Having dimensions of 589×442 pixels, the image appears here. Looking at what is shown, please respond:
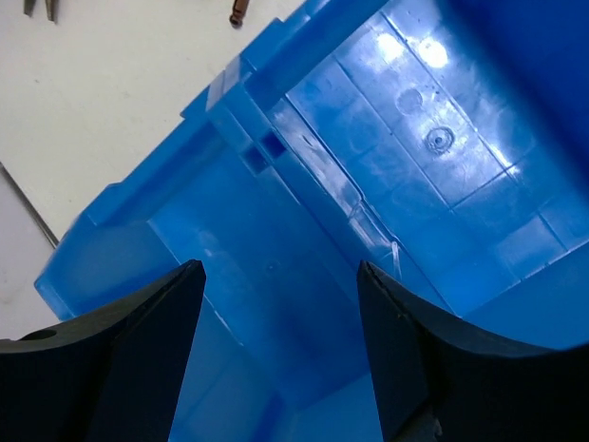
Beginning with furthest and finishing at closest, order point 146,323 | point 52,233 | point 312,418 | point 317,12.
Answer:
1. point 52,233
2. point 312,418
3. point 317,12
4. point 146,323

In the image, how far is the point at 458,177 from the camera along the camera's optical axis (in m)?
0.249

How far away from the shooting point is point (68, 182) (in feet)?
1.065

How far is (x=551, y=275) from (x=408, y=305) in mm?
192

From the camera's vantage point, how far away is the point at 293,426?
287mm

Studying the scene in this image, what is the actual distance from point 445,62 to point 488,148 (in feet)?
0.206

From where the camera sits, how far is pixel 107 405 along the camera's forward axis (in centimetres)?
7.4

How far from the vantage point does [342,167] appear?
0.870 ft

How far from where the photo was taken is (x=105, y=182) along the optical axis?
0.316 m

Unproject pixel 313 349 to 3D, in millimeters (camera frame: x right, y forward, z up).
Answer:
(15, 292, -102)

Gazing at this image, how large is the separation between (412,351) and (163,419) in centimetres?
7.5

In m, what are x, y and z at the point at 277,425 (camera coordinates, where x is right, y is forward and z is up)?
(-0.013, 0.282, -0.158)

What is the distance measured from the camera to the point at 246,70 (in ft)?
0.710

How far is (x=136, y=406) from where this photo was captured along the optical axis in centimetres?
8.8

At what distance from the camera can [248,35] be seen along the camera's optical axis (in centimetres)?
27.1

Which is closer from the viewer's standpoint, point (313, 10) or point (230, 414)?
point (313, 10)

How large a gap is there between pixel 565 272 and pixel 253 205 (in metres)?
0.213

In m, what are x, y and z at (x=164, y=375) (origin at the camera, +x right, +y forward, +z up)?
(-0.038, 0.107, -0.045)

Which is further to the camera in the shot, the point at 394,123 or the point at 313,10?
the point at 394,123

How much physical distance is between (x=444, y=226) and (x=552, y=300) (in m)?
0.076

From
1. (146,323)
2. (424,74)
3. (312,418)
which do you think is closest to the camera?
(146,323)

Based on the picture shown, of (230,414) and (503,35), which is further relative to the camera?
(230,414)

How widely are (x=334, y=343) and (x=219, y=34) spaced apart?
24.9 cm
